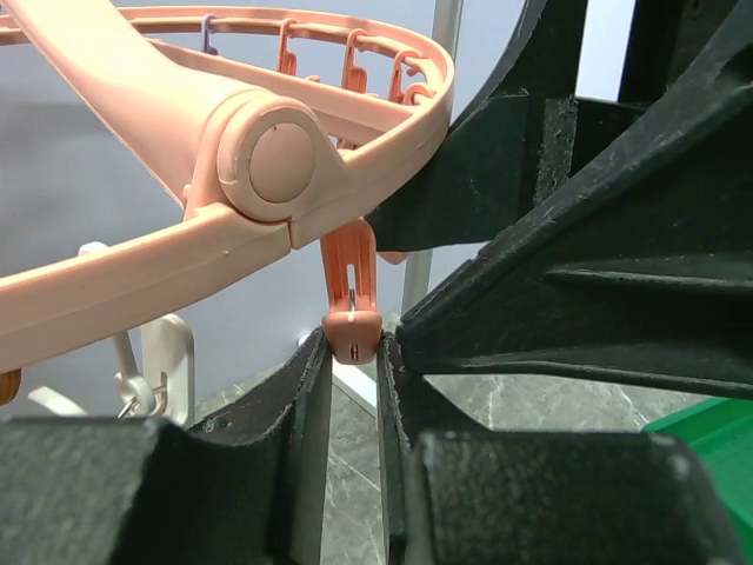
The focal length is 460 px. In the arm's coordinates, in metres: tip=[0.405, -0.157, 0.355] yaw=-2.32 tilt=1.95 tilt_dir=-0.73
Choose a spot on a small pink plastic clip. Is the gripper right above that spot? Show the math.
Small pink plastic clip: pixel (351, 324)
Spot straight below the gripper: (356, 340)
Offset right in the picture ≈ -0.001 m
Offset up in the picture ≈ -0.015 m (measured in the arm's xy plane; from this camera angle, the point appears above the landing spot)
Picture right, in the arm's axes = (cos(yaw), sin(yaw)) = (cos(-2.32), sin(-2.32)) = (-0.681, -0.732)
Picture up, in the arm's axes = (-sin(yaw), cos(yaw)) = (0.732, -0.681)
Move = offset right × picture right + offset up × picture up = -0.001 × (-0.681, -0.732) + (-0.015) × (0.732, -0.681) = (-0.010, 0.011) m
Goal = tip + move = (0.405, -0.157) + (-0.010, 0.011) = (0.395, -0.146) m
Distance to move = √((-0.010)² + 0.011²) = 0.015 m
Lined up (within 0.02 m)? 0.015 < 0.02, so yes
